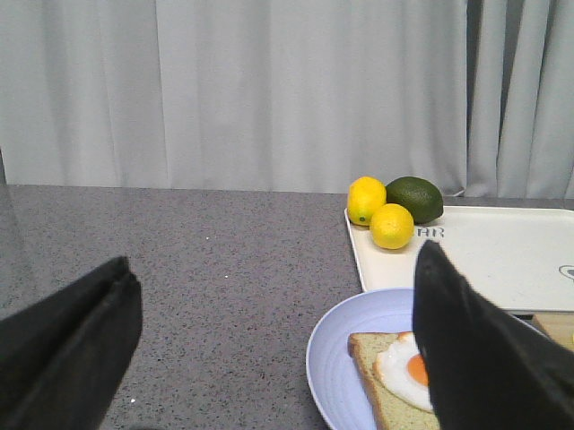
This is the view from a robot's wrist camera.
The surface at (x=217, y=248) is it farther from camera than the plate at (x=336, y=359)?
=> Yes.
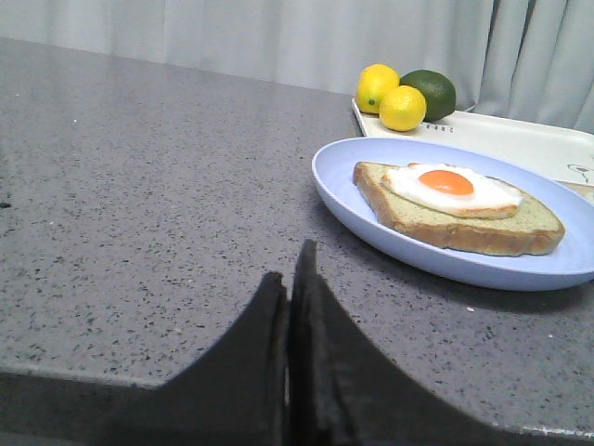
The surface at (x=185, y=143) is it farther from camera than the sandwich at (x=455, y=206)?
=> Yes.
